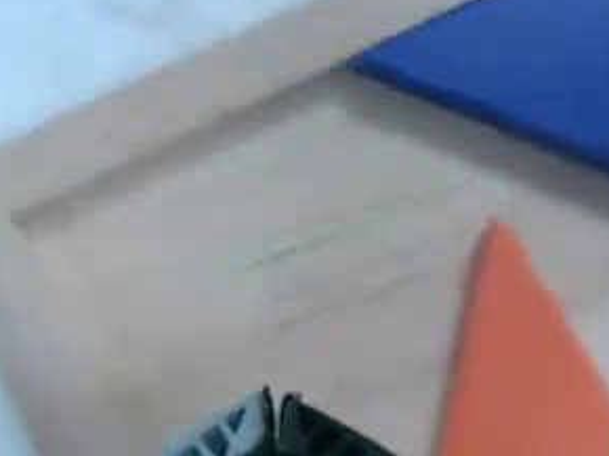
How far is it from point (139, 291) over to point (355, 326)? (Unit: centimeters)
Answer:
Roughly 3.2 centimeters in a straight line.
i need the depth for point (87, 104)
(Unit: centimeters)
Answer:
Close to 13.9 centimeters.
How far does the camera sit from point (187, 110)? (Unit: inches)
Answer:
About 5.2 inches from the camera.
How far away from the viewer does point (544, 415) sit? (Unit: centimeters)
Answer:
It's about 13.7 centimeters away.
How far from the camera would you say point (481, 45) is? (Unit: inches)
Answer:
Roughly 5.1 inches.
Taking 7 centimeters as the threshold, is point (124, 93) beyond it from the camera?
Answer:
yes
